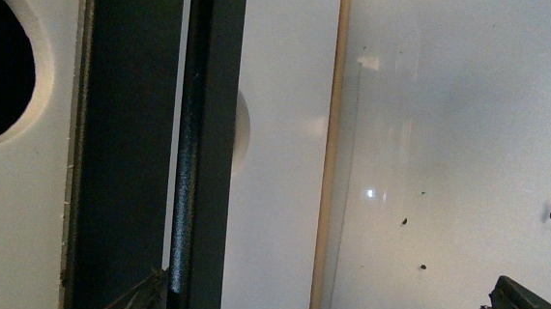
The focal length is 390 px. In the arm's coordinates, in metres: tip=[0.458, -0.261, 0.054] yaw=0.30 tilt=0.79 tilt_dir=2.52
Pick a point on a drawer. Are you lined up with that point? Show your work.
Drawer: pixel (38, 238)
Going straight down, the gripper lands at: (433, 260)
Error right in the picture ≈ -0.052 m
Error up in the picture ≈ 0.011 m
Picture right, in the arm's axes = (cos(yaw), sin(yaw)) = (cos(0.30), sin(0.30)) = (0.955, 0.296)
Picture up, in the arm's axes = (-sin(yaw), cos(yaw)) = (-0.296, 0.955)
Move = error right × picture right + error up × picture up = -0.052 × (0.955, 0.296) + 0.011 × (-0.296, 0.955) = (-0.053, -0.005) m
Target = tip + move = (0.458, -0.261) + (-0.053, -0.005) = (0.405, -0.266) m
Distance to move = √((-0.053)² + (-0.005)²) = 0.053 m
Lined up (within 0.02 m)? 0.053 ≥ 0.02, so no
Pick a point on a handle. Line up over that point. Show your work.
Handle: pixel (213, 160)
Going straight down, the gripper lands at: (433, 260)
Error right in the picture ≈ -0.019 m
Error up in the picture ≈ 0.031 m
Picture right, in the arm's axes = (cos(yaw), sin(yaw)) = (cos(0.30), sin(0.30)) = (0.955, 0.296)
Picture up, in the arm's axes = (-sin(yaw), cos(yaw)) = (-0.296, 0.955)
Move = error right × picture right + error up × picture up = -0.019 × (0.955, 0.296) + 0.031 × (-0.296, 0.955) = (-0.027, 0.024) m
Target = tip + move = (0.458, -0.261) + (-0.027, 0.024) = (0.431, -0.237) m
Distance to move = √((-0.027)² + 0.024²) = 0.036 m
Lined up before moving (within 0.02 m)? 0.036 ≥ 0.02, so no
